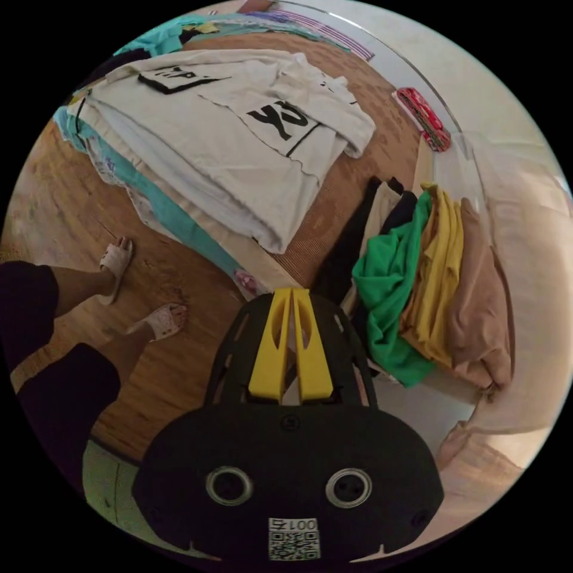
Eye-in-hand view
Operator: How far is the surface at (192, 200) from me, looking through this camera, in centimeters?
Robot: 16.8 cm
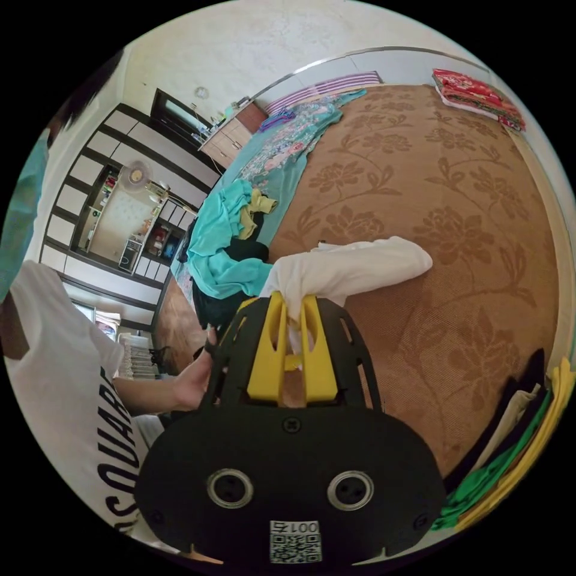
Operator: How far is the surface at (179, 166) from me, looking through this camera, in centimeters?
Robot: 232.5 cm
